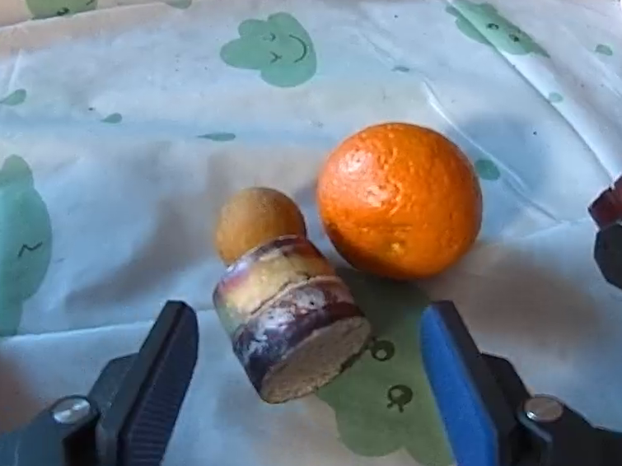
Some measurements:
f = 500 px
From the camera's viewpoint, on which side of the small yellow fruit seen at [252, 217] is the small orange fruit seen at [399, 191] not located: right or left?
left
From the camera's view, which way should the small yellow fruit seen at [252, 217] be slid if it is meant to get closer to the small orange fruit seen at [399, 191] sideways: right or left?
right
